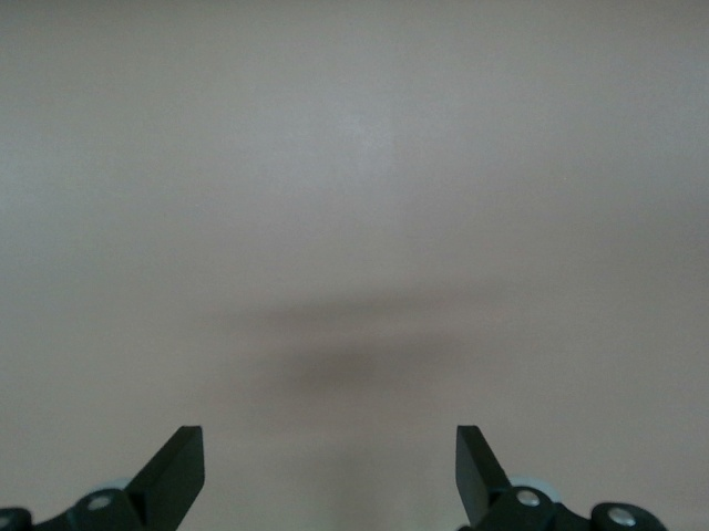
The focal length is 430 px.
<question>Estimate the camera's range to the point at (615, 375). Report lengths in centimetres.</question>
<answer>It's roughly 60.8 centimetres from the lens.</answer>
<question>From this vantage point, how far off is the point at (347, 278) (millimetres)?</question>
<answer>That's 588 millimetres.</answer>
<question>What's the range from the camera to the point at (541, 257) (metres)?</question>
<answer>Roughly 0.582 metres from the viewpoint.</answer>
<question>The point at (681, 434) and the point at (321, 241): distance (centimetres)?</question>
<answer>approx 59.2 centimetres</answer>
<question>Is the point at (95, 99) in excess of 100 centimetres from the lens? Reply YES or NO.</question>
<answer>NO</answer>
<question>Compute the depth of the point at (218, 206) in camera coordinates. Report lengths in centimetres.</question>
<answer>57.4 centimetres, roughly.</answer>
